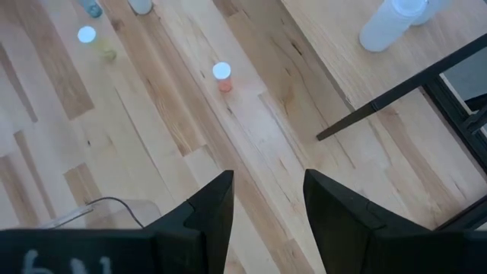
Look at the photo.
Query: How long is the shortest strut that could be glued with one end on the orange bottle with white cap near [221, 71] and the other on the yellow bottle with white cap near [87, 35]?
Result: About 18.0 cm.
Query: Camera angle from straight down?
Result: About 10°.
